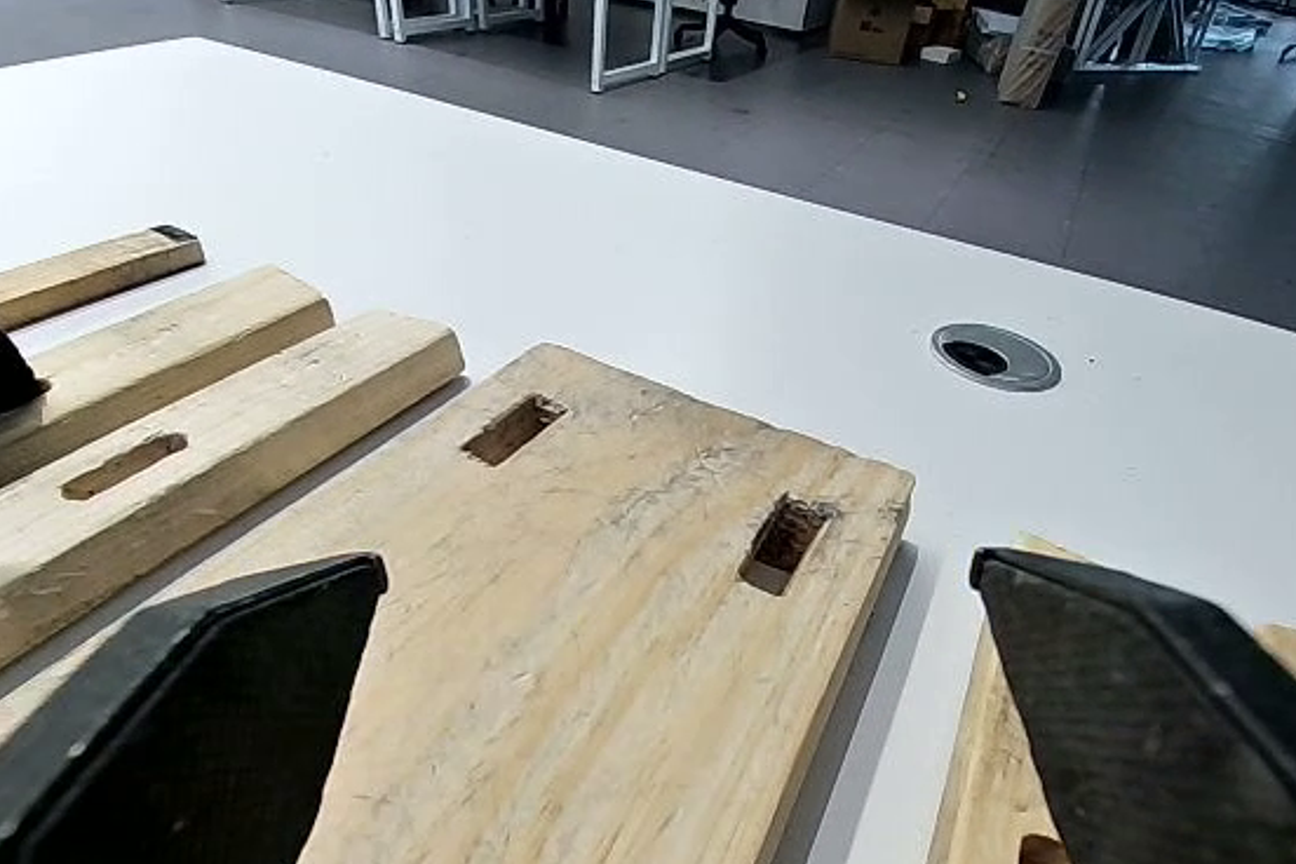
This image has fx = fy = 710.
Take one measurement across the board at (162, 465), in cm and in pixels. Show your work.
True size ~ 4.0 cm
Endpoints: (135, 423), (206, 534)
Size in the image = sqrt((206 - 135)**2 + (534 - 423)**2) = 132 px
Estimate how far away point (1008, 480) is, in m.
0.270
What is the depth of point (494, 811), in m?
0.131
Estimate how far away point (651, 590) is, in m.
0.175
